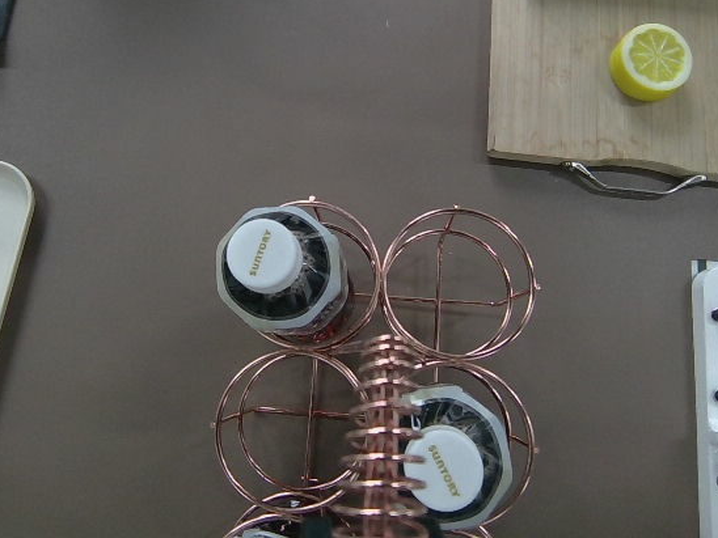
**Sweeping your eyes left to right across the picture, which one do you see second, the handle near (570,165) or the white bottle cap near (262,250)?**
The handle

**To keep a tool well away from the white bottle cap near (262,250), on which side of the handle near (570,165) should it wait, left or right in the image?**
Right

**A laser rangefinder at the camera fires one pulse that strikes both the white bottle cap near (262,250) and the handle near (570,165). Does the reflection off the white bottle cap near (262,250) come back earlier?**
Yes

